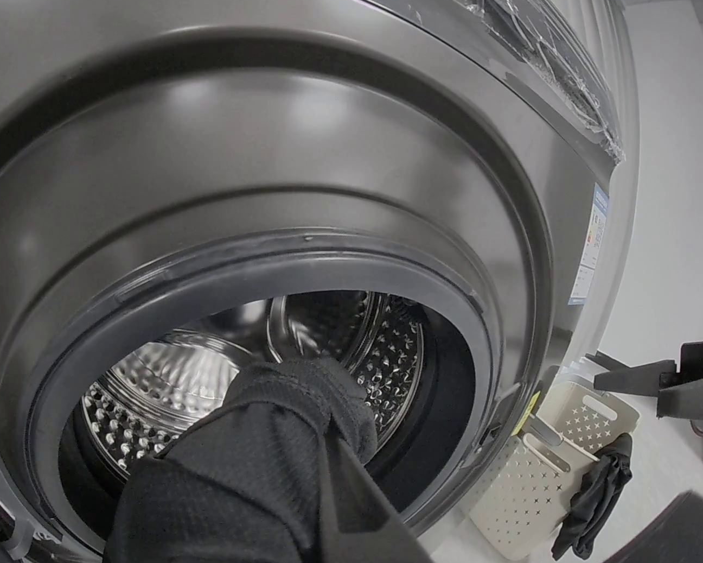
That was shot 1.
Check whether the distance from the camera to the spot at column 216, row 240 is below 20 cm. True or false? true
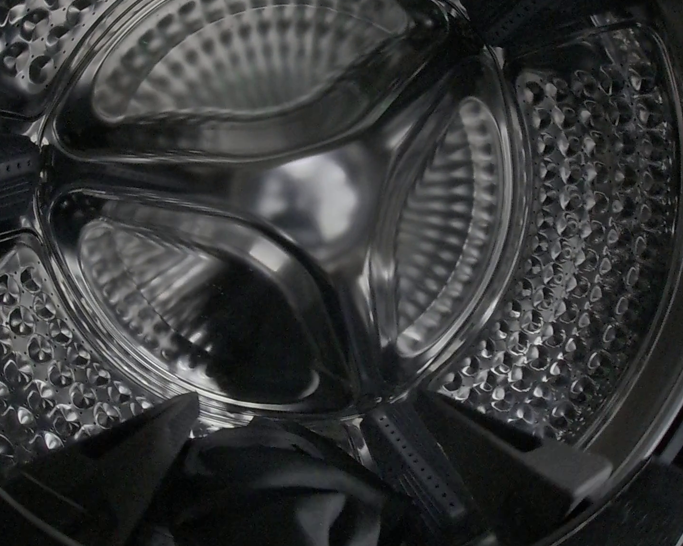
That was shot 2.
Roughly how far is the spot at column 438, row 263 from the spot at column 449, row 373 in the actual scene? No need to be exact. roughly 13 cm
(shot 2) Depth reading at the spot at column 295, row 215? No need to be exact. roughly 18 cm
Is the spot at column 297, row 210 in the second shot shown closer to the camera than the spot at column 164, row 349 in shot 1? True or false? true
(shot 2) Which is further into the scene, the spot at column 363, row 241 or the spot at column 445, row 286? the spot at column 445, row 286
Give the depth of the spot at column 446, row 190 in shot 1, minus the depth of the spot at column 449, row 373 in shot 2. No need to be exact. -14 cm
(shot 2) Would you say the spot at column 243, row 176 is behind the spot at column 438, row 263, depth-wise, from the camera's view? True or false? false
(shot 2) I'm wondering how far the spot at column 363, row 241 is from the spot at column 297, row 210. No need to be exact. roughly 6 cm
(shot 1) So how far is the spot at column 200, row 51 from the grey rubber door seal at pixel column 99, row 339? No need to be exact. roughly 11 cm
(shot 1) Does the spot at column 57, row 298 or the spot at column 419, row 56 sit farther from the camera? the spot at column 419, row 56
